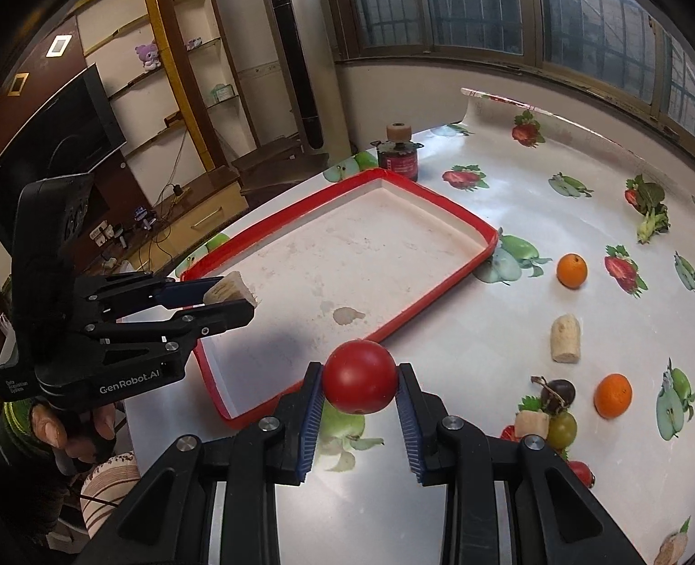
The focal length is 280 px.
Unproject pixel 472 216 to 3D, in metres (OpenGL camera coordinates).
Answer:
(0.132, 0.072, -0.271)

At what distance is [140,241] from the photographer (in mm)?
1380

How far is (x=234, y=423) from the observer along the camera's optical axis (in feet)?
0.561

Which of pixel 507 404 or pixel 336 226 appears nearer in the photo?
pixel 507 404

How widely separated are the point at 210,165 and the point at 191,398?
2.046 metres

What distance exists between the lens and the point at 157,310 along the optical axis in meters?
0.298

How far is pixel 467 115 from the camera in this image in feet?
1.685

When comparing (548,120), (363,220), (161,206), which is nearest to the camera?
(363,220)

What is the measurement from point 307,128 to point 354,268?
184.2cm

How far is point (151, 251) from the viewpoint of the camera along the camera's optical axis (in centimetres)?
143.4

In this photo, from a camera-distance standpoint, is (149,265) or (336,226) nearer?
(336,226)

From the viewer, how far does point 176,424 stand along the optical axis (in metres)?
0.201

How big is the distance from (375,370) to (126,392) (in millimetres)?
117

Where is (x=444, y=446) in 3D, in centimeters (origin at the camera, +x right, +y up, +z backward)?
(2.9, -4.8, -6.9)

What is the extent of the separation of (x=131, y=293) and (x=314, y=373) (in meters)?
0.149

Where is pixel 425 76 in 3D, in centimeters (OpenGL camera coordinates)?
(43.8, 121.0, -125.8)

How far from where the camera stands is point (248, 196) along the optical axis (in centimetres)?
117.8

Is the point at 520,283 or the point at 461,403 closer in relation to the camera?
the point at 461,403

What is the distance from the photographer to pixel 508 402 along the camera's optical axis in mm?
172

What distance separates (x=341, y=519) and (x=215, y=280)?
19.7cm

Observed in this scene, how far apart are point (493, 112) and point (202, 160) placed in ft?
6.385

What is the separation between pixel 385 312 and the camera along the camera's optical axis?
24.5cm

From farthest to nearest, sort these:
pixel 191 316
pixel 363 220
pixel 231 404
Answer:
pixel 363 220, pixel 231 404, pixel 191 316
